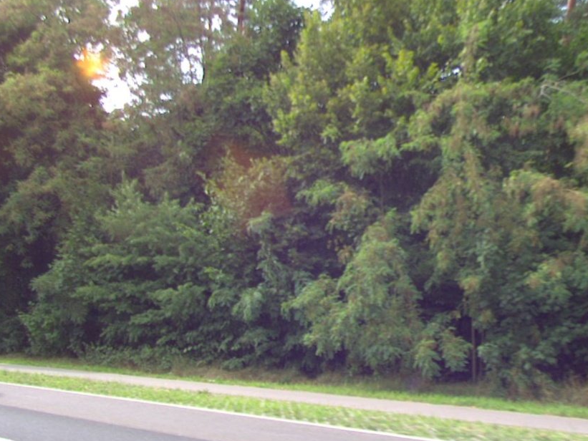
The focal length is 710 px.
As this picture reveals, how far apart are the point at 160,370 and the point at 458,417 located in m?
11.9

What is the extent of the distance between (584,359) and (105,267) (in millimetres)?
13400

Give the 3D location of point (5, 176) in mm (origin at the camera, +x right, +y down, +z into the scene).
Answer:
(-11765, -1693, 29982)

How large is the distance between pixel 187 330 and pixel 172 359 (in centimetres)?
101

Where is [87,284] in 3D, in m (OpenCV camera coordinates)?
(-6.45, 1.98, 22.49)

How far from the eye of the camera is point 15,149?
3036cm

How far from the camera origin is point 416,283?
1619 cm

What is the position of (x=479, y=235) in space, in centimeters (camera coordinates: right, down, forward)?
(422, 33, 1615)

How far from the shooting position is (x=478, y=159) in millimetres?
14229

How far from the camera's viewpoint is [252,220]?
1944 cm

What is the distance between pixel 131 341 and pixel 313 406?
14331mm

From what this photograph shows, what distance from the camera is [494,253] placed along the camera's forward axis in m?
15.6

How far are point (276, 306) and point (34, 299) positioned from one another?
14772 millimetres

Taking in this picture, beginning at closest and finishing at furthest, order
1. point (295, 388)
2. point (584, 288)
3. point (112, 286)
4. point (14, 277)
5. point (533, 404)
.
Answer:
point (584, 288) → point (533, 404) → point (295, 388) → point (112, 286) → point (14, 277)

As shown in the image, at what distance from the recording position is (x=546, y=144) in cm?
1740

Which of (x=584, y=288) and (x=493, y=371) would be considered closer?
(x=584, y=288)

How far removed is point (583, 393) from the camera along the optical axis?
1257cm

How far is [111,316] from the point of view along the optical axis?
25319 mm

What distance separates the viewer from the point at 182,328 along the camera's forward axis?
2078 centimetres

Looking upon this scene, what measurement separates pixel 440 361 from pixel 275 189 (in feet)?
24.7

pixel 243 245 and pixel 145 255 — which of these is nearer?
pixel 243 245

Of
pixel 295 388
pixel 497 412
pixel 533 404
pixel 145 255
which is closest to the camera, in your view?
pixel 497 412

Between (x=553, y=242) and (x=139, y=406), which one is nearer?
(x=139, y=406)
